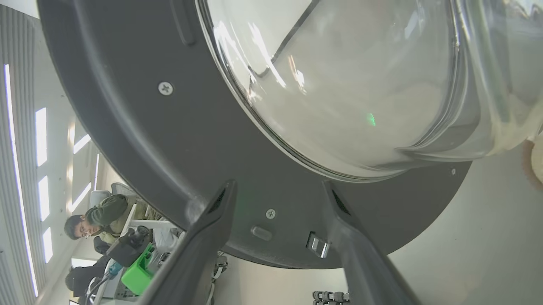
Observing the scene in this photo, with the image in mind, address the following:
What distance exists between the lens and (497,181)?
0.41m

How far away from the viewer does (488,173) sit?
428mm

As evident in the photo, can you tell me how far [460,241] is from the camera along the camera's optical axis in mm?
425

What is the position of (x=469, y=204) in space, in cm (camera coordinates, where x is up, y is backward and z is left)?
(-11.6, -43.4, -43.6)

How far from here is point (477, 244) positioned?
0.40 m

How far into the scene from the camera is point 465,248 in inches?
16.26

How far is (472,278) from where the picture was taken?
1.262 ft

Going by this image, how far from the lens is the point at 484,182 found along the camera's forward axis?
1.405 ft

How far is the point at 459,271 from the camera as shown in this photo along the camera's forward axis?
0.41 m

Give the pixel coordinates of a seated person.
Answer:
(98, 216)
